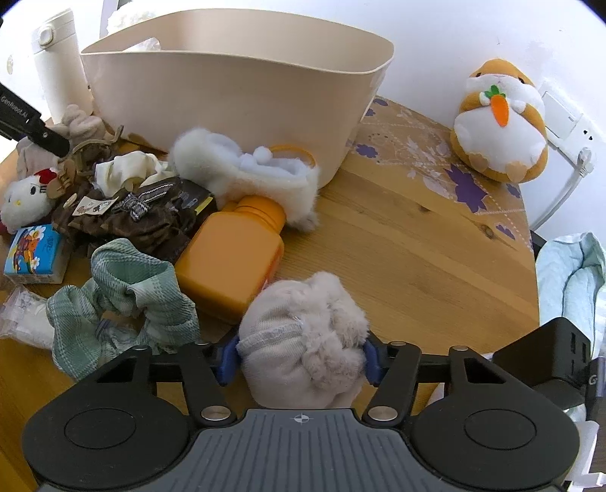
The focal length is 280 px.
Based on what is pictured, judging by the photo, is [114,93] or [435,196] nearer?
[114,93]

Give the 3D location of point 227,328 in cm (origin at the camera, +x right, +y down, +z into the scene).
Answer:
(-4.4, 3.9, 16.7)

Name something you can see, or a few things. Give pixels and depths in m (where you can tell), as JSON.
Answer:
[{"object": "green checked cloth", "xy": [125, 303], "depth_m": 0.114}, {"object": "blue carton", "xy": [36, 254]}, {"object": "hamster plush", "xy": [500, 121], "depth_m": 0.233}, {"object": "white cat plush", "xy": [23, 201]}, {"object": "orange bottle", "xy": [231, 265], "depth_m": 0.150}, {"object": "grey fluffy ball", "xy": [303, 341], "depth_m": 0.102}]

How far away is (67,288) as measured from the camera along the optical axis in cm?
10.4

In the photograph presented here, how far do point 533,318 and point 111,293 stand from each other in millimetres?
339

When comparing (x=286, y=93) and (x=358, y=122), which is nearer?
(x=286, y=93)

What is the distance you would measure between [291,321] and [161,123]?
197 millimetres

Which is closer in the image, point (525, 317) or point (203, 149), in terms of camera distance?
point (203, 149)

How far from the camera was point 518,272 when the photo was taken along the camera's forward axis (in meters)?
0.237

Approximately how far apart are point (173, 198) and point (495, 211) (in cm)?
33.2

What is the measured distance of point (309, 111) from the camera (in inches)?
5.99

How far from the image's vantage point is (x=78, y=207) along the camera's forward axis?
0.498ft

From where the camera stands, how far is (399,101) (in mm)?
373

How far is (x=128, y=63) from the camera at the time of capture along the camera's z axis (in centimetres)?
14.3

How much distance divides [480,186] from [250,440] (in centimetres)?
36.6

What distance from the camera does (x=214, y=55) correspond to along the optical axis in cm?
12.8

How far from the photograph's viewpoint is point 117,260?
0.116 metres

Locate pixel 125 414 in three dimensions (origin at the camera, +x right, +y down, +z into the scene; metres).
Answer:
(-0.040, 0.034, 0.050)
